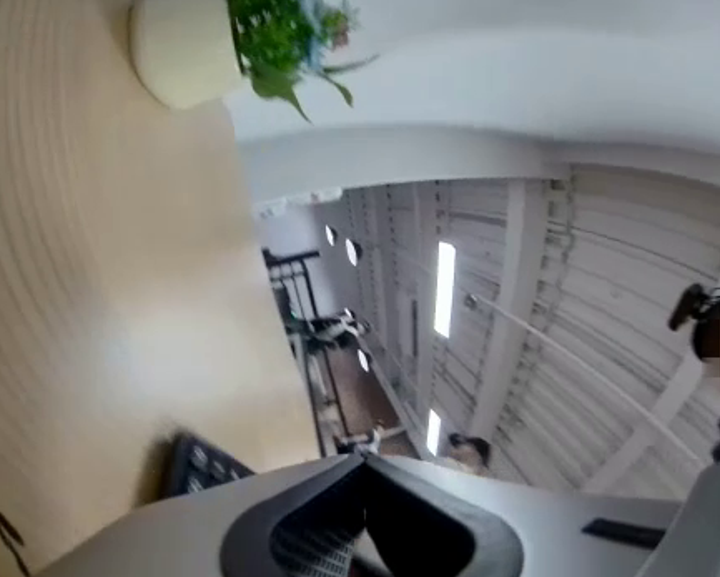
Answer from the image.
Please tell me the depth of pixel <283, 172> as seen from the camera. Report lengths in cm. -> Estimated at 109.4 cm.
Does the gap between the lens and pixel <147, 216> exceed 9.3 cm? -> yes
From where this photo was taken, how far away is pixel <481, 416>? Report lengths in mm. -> The depth is 2980 mm.
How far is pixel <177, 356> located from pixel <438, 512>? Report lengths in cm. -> ~17.9 cm
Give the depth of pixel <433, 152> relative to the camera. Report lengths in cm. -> Depth: 125.3 cm.
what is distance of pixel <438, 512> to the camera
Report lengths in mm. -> About 52 mm.
